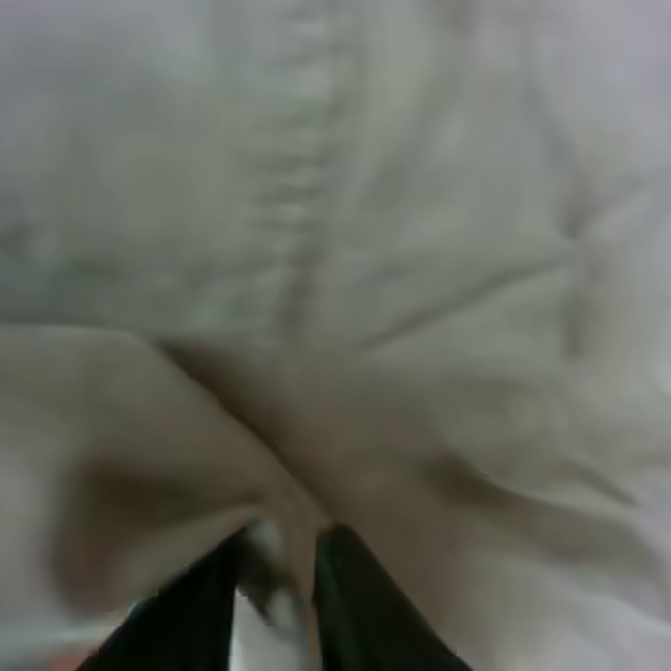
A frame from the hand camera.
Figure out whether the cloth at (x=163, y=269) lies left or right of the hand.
Left.
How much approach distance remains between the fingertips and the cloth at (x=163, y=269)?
4.6 in.
